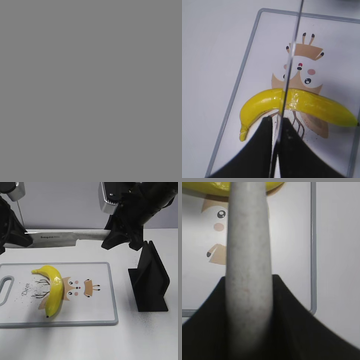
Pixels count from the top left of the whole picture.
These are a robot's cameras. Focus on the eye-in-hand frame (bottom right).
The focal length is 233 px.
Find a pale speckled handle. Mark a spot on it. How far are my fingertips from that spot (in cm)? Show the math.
Where the fingertips would meet: pixel (251, 296), depth ≈ 12.1 cm
Pale speckled handle: pixel (248, 252), depth ≈ 8.9 cm
Forward = object depth - fingertip depth = 8.9 - 12.1 = -3.2 cm
Right of the fingertips ≈ -0.1 cm
Down from the fingertips ≈ -2.4 cm
Straight-line distance = √(forward² + right² + down²) = √((-3.2)² + (-0.1)² + (-2.4)²) = 4.0 cm
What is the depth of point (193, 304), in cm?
28.4
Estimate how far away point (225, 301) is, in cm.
9.3
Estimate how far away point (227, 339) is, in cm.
8.9
